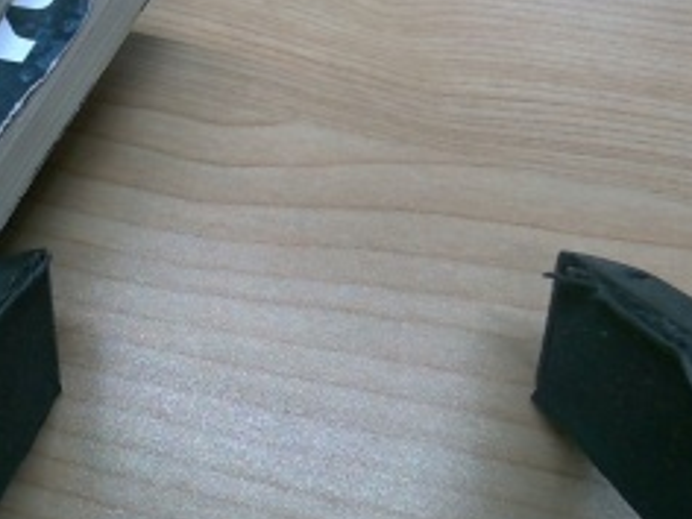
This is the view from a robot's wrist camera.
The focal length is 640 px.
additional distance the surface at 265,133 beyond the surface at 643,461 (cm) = 4.7
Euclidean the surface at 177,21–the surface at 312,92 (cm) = 3.6
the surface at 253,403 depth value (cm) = 10.0
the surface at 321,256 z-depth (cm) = 11.4
